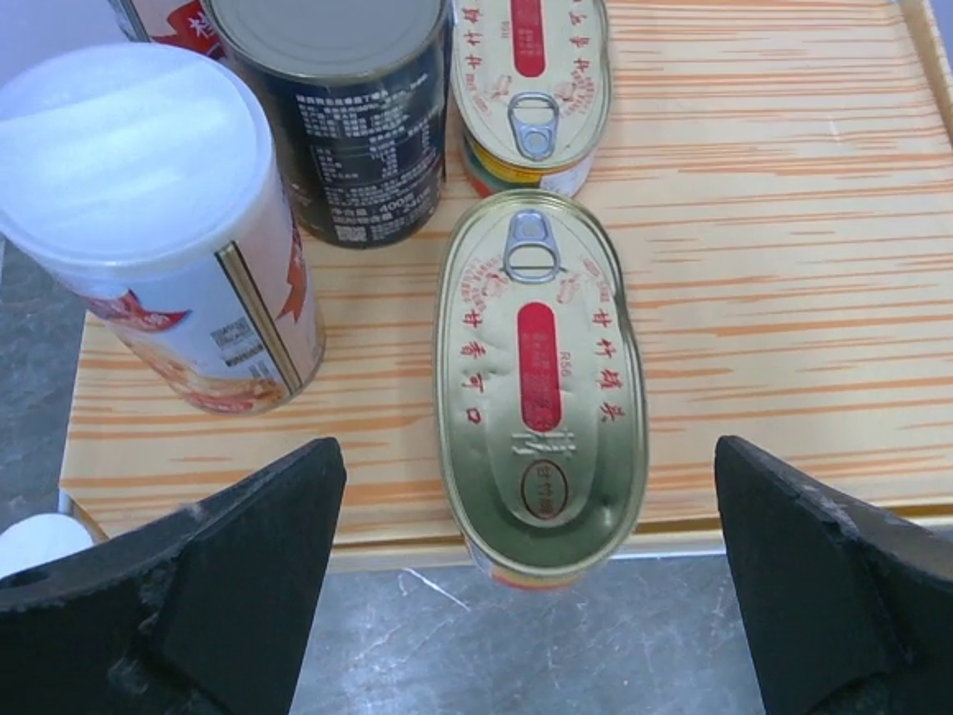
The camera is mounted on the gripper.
Suppose someone pokes the tall can at column 140, row 184 so it slides left in the picture; does it go away from the centre or toward the centre of the frame? away from the centre
Seen from the wrist camera, should the robot steer its gripper left or right to retreat from the tall can at column 140, row 184? right
